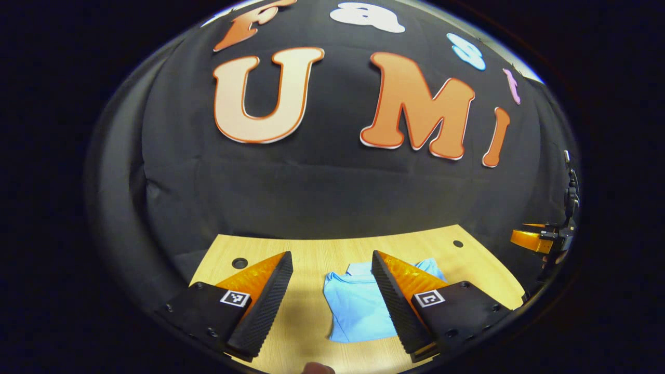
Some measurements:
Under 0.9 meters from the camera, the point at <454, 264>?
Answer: yes
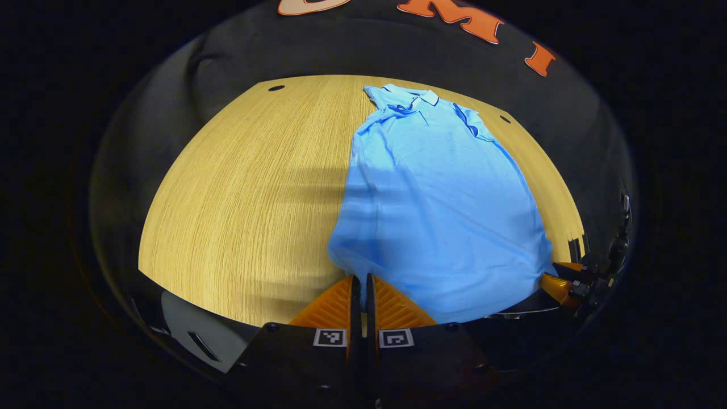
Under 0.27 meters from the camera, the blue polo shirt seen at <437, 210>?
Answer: yes
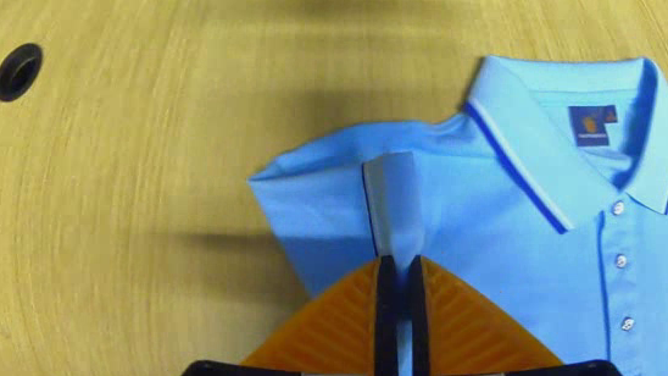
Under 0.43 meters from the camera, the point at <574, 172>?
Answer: yes
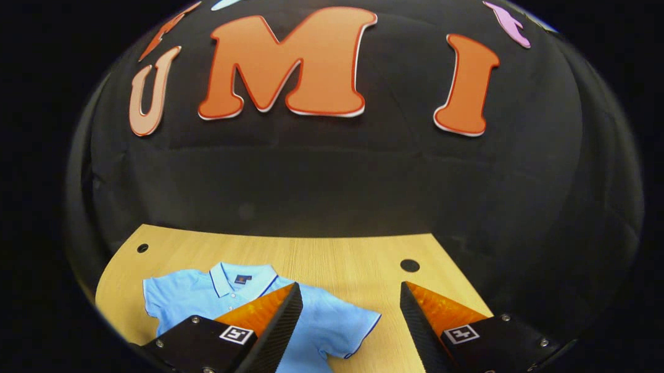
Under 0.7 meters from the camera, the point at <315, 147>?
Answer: yes
